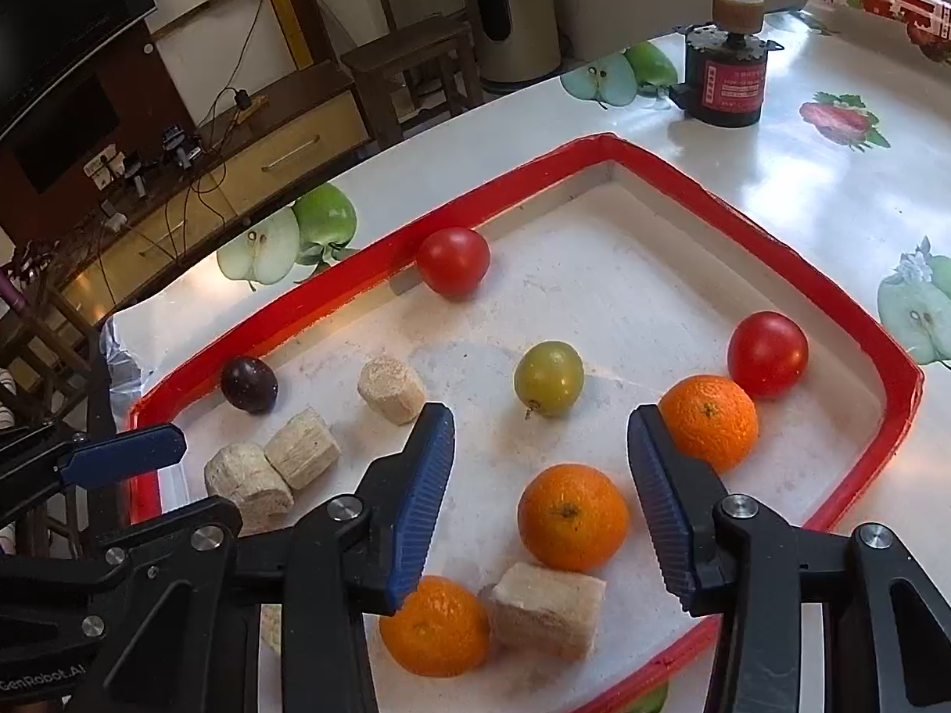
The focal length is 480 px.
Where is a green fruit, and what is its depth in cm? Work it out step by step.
Pixel: (549, 380)
Endpoints: (529, 410), (571, 345)
Size in pixels = √((571 − 529)² + (410 − 345)²) = 77 px
Physical size ≈ 2.8 cm
Depth = focal length × physical size ÷ size in pixels = 480 × 2.8 ÷ 77 = 17.5 cm
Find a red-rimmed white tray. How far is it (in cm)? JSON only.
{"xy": [893, 380], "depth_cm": 14.9}
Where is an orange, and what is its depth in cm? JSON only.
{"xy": [572, 517], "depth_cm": 13.0}
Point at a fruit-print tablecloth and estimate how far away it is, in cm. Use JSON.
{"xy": [877, 192], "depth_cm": 24.2}
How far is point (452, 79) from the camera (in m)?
1.630
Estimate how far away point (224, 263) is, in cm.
25.0
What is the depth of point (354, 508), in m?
0.076
